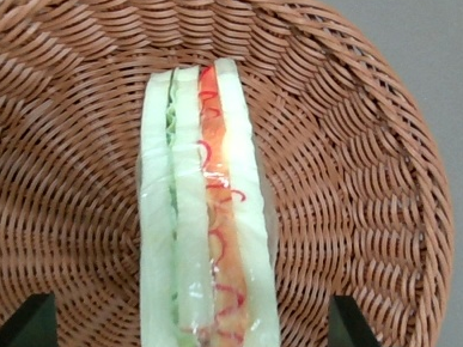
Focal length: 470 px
Prompt: Figure out whether the basket @ (x=0, y=171) lies left or right of the hand.
Response: Left

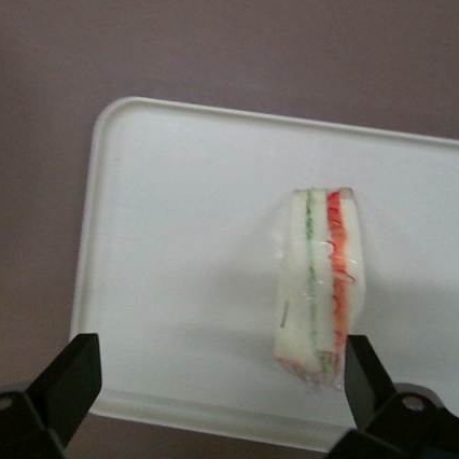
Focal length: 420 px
Prompt: Figure out whether the tray @ (x=168, y=210) lies left or right of the hand.
Response: Left

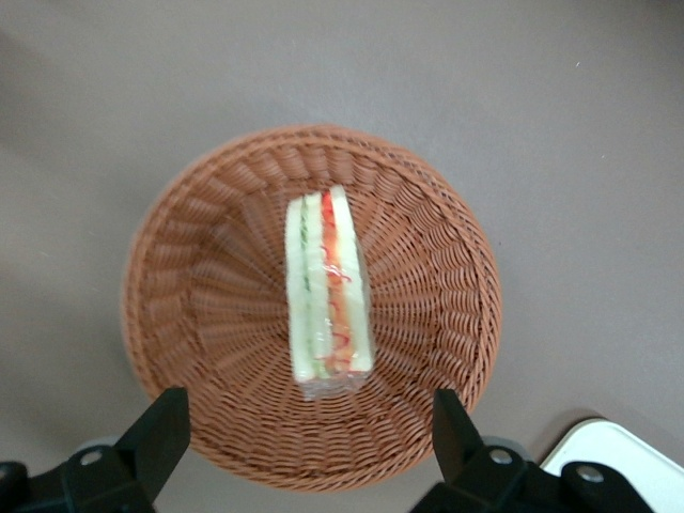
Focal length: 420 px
Prompt: Figure out whether the basket @ (x=215, y=322) lies left or right of the hand.
Response: Left

